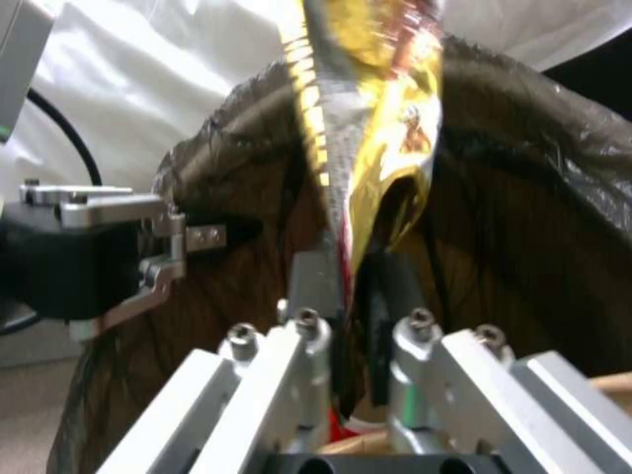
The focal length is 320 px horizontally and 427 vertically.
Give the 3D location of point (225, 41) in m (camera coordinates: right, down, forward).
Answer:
(-0.105, -0.167, 0.364)

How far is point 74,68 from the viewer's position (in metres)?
0.369

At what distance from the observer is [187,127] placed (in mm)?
389

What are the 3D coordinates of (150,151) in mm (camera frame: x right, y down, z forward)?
(-210, -80, 401)

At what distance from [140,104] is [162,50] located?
55mm

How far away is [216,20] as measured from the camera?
0.359 metres

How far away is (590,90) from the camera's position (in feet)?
1.338

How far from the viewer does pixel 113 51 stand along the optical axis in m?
0.368

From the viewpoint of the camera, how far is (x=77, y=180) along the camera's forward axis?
407 millimetres

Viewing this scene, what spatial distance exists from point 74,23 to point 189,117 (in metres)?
0.146

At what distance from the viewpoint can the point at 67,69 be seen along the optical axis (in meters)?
0.369

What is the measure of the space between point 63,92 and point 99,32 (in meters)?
0.069

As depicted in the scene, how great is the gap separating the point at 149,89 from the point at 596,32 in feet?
1.713

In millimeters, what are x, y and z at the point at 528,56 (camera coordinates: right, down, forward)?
(249, -159, 375)

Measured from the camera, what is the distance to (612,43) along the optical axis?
1.244 ft

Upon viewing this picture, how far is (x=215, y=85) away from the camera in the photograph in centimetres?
37.7
